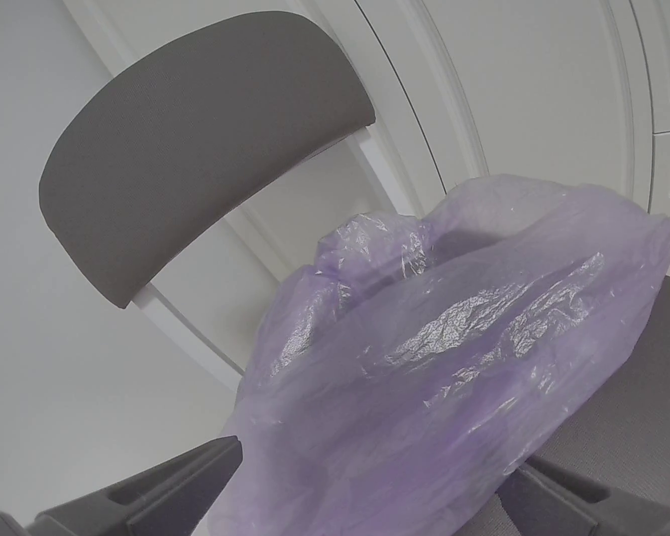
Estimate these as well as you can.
In three-dimensional space, how far apart are the spot at pixel (278, 245) and the spot at pixel (382, 230)? Answer: 0.338 m.
In terms of distance to the camera, which is greater: the spot at pixel (536, 171) or the spot at pixel (382, 230)? Answer: The spot at pixel (536, 171).
How far is the spot at pixel (385, 145) away from the spot at pixel (267, 118)? Answer: 0.190 m.
Give me the depth of the spot at pixel (190, 428). Answer: 0.476 m.
Range to the spot at pixel (267, 118)? Answer: 0.265 m.
Quick one: depth of the spot at pixel (278, 245)? Answer: 0.525 m.
At what distance from the camera does the spot at pixel (385, 145) appear? Answer: 0.382 m.
